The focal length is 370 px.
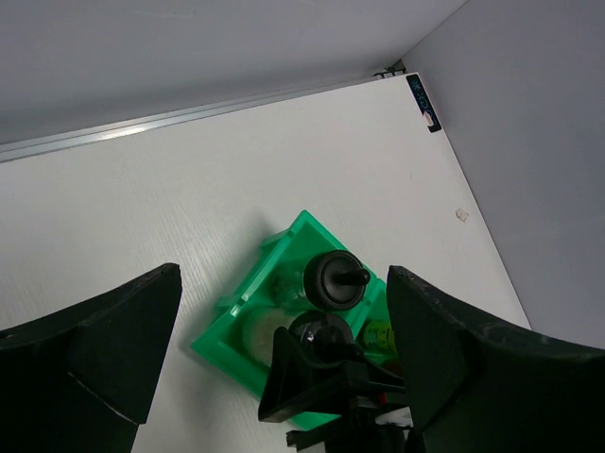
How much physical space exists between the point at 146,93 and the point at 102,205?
0.461 ft

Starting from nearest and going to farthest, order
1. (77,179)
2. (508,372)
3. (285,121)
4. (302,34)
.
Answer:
(508,372)
(77,179)
(302,34)
(285,121)

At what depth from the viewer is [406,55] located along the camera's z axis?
67.9 cm

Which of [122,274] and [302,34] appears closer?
[122,274]

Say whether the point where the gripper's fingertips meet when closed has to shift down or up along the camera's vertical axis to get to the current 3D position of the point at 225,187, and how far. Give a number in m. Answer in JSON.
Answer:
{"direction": "up", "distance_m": 0.069}

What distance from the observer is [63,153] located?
379 millimetres

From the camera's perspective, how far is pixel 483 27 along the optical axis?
0.562 m

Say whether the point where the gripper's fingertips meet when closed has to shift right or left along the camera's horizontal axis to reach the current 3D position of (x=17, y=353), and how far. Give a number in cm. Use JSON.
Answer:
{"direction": "left", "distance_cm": 4.2}

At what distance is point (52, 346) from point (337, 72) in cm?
62.1

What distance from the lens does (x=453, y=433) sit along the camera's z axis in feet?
0.280

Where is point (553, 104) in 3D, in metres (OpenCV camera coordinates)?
(0.370, -0.181, 0.526)

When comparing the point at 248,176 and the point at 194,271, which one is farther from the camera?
the point at 248,176

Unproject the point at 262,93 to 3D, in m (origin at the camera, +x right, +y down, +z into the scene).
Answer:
(-0.047, -0.195, 0.528)

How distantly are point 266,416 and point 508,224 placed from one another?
0.558 metres

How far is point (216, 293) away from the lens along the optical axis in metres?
0.422

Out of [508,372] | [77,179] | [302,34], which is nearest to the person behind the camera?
[508,372]

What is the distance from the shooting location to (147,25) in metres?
0.324

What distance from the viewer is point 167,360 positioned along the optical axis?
384 millimetres

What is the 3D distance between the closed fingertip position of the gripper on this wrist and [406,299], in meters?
0.051

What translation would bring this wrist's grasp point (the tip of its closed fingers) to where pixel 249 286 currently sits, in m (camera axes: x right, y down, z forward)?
(-0.039, 0.038, 0.210)

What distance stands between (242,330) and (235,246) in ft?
0.322

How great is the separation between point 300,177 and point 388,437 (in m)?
0.346

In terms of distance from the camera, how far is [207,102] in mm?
483

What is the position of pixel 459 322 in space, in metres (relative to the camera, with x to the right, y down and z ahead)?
(0.038, 0.022, 0.086)

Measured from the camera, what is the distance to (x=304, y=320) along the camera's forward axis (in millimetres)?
326

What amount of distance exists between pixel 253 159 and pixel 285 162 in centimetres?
4.5

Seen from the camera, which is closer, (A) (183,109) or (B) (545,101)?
(A) (183,109)
